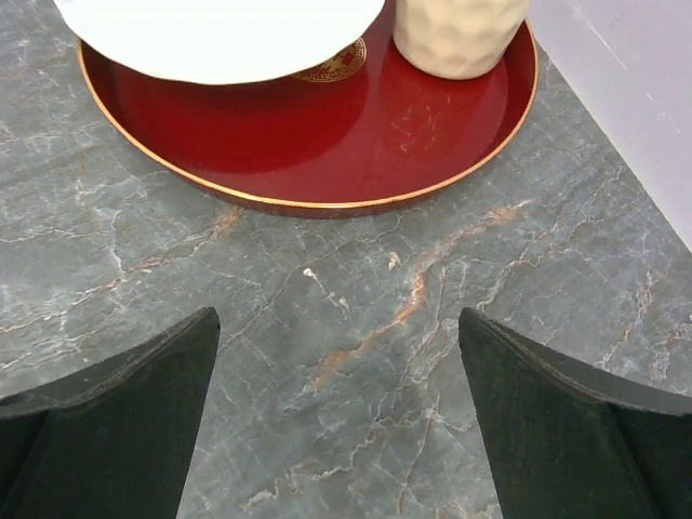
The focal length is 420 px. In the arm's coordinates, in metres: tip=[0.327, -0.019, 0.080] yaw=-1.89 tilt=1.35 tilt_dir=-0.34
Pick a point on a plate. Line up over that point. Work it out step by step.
Plate: pixel (208, 42)
Going straight down, the gripper lands at: (328, 366)
Gap right in the picture ≈ -0.082 m
Gap up in the picture ≈ 0.201 m
Picture right, in the arm's axes = (cos(yaw), sin(yaw)) = (cos(-1.89), sin(-1.89)) = (-0.314, -0.949)
Picture up, in the arm's axes = (-sin(yaw), cos(yaw)) = (0.949, -0.314)
Move = gap right × picture right + gap up × picture up = -0.082 × (-0.314, -0.949) + 0.201 × (0.949, -0.314) = (0.216, 0.015) m
Goal = tip + move = (0.327, -0.019) + (0.216, 0.015) = (0.543, -0.004) m
Length of the move = √(0.216² + 0.015²) = 0.217 m
Lined up already (within 0.02 m)? 0.217 ≥ 0.02, so no
